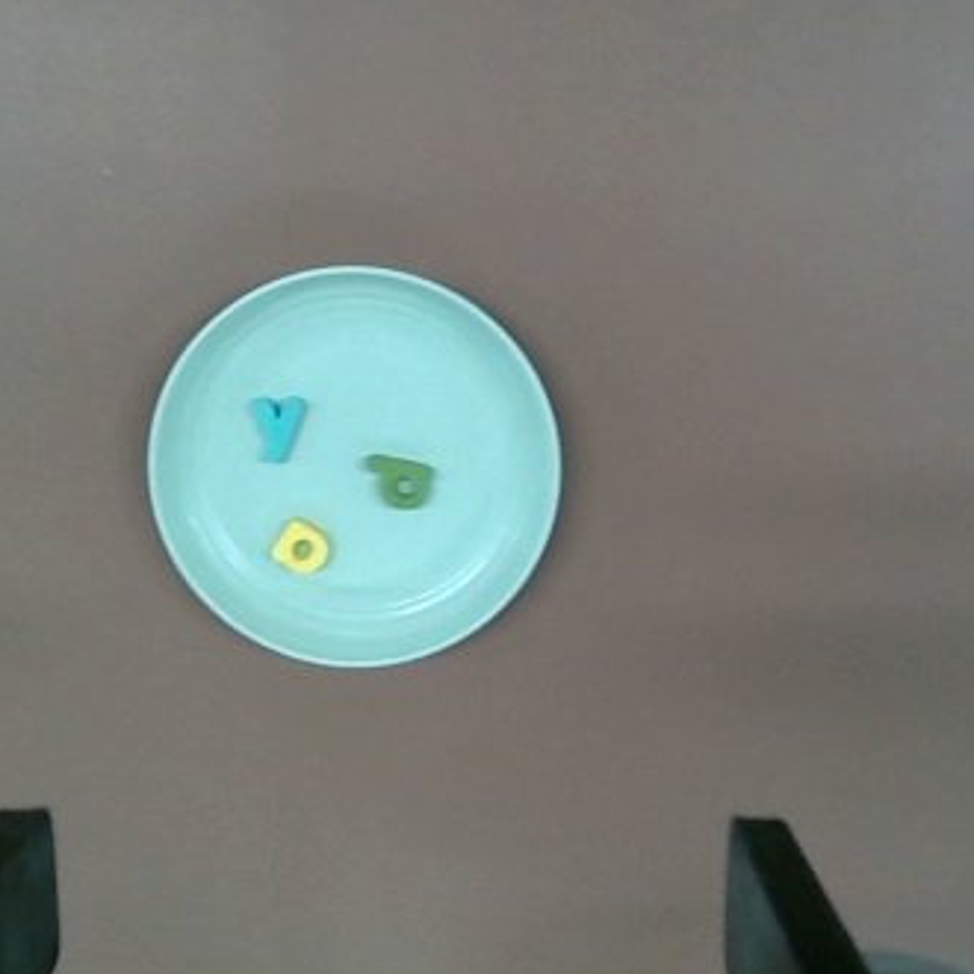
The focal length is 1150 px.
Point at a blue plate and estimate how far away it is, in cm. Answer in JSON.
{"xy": [355, 450], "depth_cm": 57.2}
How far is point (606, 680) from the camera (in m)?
0.598
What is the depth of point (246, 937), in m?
0.626
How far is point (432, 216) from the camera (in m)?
0.555
